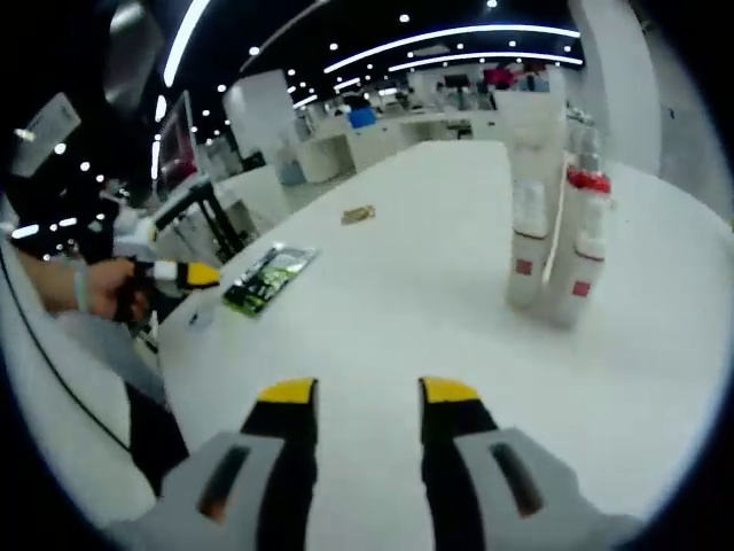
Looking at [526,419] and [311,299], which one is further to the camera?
[311,299]

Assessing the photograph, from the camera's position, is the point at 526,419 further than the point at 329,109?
No

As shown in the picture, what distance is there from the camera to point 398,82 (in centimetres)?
429.0

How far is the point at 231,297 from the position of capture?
0.342 m

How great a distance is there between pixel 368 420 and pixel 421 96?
19.767ft

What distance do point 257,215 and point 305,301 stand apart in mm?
1802

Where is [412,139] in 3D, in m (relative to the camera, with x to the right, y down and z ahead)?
(0.497, -1.512, 2.399)

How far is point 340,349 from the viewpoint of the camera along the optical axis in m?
0.223

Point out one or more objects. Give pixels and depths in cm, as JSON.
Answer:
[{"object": "brownish packet", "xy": [358, 214], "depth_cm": 46.0}, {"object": "sachet", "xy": [267, 277], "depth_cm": 36.1}]

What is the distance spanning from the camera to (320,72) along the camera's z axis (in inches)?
163.55

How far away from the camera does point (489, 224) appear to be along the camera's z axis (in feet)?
1.061

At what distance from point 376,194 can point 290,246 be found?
22.9 centimetres

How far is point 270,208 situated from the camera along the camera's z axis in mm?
1884

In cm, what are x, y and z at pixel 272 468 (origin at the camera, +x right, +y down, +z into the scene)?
(-2.7, 5.4, 4.6)

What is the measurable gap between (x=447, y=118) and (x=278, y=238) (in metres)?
2.381

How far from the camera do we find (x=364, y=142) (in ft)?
8.532

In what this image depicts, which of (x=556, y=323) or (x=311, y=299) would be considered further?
(x=311, y=299)

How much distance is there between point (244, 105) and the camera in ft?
10.176
